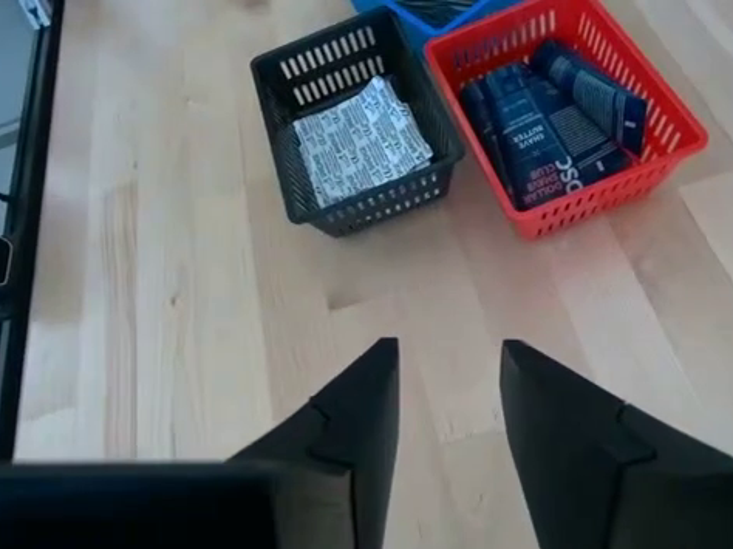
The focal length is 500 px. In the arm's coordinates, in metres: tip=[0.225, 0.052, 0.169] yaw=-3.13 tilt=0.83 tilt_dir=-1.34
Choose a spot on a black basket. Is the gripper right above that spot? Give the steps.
Black basket: at (314, 71)
Where the gripper would land: (505, 454)
Offset right in the image ≈ -0.120 m
Offset up in the image ≈ 0.275 m
Image right, in the arm's axes = (cos(yaw), sin(yaw)) = (cos(-3.13), sin(-3.13)) = (-1.000, -0.012)
Image up, in the arm's axes = (-sin(yaw), cos(yaw)) = (0.012, -1.000)
Move = offset right × image right + offset up × image up = -0.120 × (-1.000, -0.012) + 0.275 × (0.012, -1.000) = (0.123, -0.274) m
New position = tip + move = (0.225, 0.052) + (0.123, -0.274) = (0.348, -0.222) m
Distance to move = √(0.123² + (-0.274)²) = 0.300 m
Lined up (within 0.02 m)? 0.300 ≥ 0.02, so no
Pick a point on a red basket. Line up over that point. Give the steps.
Red basket: at (500, 39)
Where the gripper would land: (505, 454)
Offset right in the image ≈ 0.020 m
Offset up in the image ≈ 0.264 m
Image right, in the arm's axes = (cos(yaw), sin(yaw)) = (cos(-3.13), sin(-3.13)) = (-1.000, -0.012)
Image up, in the arm's axes = (-sin(yaw), cos(yaw)) = (0.012, -1.000)
Move = offset right × image right + offset up × image up = 0.020 × (-1.000, -0.012) + 0.264 × (0.012, -1.000) = (-0.017, -0.264) m
New position = tip + move = (0.225, 0.052) + (-0.017, -0.264) = (0.208, -0.212) m
Distance to move = √((-0.017)² + (-0.264)²) = 0.265 m
Already lined up (within 0.02 m)? 0.265 ≥ 0.02, so no
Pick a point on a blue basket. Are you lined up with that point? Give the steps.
Blue basket: at (418, 30)
Where the gripper would land: (505, 454)
Offset right in the image ≈ -0.034 m
Offset up in the image ≈ 0.271 m
Image right, in the arm's axes = (cos(yaw), sin(yaw)) = (cos(-3.13), sin(-3.13)) = (-1.000, -0.012)
Image up, in the arm's axes = (-sin(yaw), cos(yaw)) = (0.012, -1.000)
Move = offset right × image right + offset up × image up = -0.034 × (-1.000, -0.012) + 0.271 × (0.012, -1.000) = (0.037, -0.271) m
New position = tip + move = (0.225, 0.052) + (0.037, -0.271) = (0.262, -0.219) m
Distance to move = √(0.037² + (-0.271)²) = 0.274 m
Lined up (within 0.02 m)? 0.274 ≥ 0.02, so no
